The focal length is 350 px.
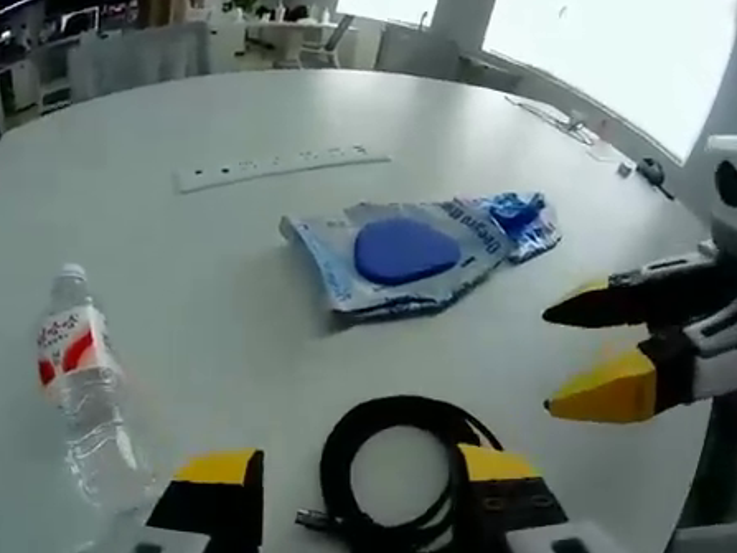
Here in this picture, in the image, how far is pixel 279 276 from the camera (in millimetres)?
280

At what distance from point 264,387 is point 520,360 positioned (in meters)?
0.204

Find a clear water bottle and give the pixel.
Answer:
(84, 393)

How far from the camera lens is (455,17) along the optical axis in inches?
90.22

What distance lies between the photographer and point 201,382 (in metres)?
0.199

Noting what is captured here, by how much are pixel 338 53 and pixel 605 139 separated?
2.505m

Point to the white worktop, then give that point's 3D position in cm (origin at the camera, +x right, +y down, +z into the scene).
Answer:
(233, 253), at (-11.9, -2.1, 28.9)

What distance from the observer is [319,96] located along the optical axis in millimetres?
669

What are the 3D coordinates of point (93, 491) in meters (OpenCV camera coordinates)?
(-0.146, 0.111, 0.113)

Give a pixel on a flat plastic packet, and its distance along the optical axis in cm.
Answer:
(389, 256), 30.7 cm

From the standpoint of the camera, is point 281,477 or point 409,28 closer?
point 281,477

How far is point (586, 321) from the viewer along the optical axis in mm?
178

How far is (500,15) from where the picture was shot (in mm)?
2020

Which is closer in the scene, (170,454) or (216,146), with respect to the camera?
(170,454)

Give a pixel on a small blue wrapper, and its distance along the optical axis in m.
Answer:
(515, 213), 0.389 m

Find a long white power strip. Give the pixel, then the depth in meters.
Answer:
(279, 165), 0.413 meters

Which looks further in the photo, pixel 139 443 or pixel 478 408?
pixel 478 408

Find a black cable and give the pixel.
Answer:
(394,484)

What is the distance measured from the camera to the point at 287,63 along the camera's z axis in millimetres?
2808

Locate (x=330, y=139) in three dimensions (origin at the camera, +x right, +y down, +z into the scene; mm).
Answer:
(-57, -211, 502)

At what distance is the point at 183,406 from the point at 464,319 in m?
0.228

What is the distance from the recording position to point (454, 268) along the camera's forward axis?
326 mm

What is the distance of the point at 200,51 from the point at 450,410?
3.621ft
